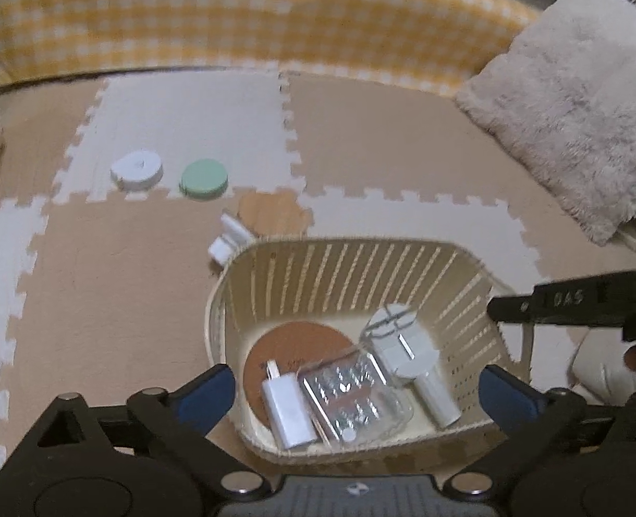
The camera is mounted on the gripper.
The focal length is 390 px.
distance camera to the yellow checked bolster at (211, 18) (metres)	0.479
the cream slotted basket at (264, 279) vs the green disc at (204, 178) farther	green disc
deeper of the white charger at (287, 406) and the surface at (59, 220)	surface at (59, 220)
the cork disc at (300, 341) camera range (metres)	0.304
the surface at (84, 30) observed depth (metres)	0.440
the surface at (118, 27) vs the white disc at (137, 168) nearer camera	white disc at (137, 168)
